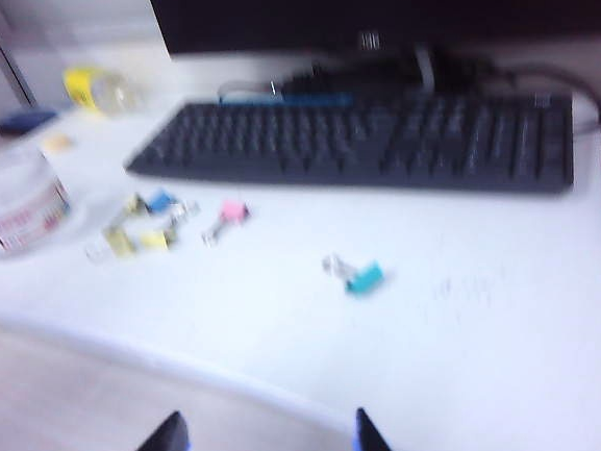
Estimate the camera's range to the spot at pixel (x=319, y=174). Measure in m.
About 0.436m from the camera.
Quick one: depth of the spot at pixel (x=218, y=434) in m?
Its depth is about 0.322m.
Find the depth of the spot at pixel (x=101, y=4). Measure in m.
Close to 0.741m.
